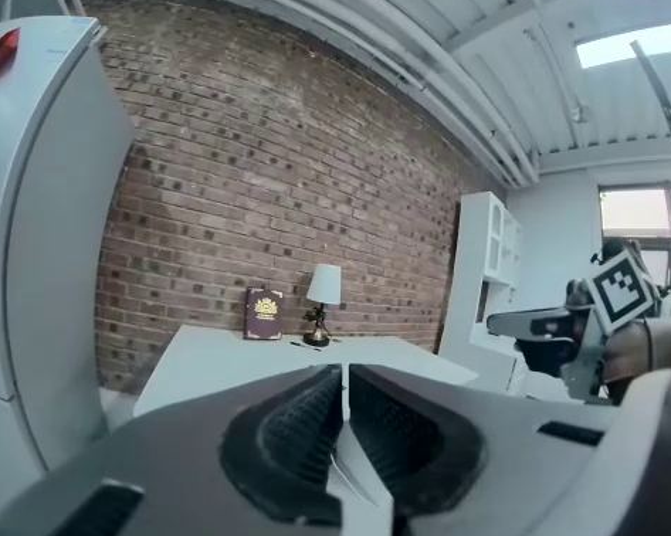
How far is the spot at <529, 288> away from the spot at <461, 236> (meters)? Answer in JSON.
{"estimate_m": 1.15}
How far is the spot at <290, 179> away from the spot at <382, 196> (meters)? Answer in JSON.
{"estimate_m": 0.58}
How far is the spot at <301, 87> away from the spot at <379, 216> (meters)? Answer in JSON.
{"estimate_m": 0.88}
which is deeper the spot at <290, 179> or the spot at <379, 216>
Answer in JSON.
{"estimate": "spot at <379, 216>"}
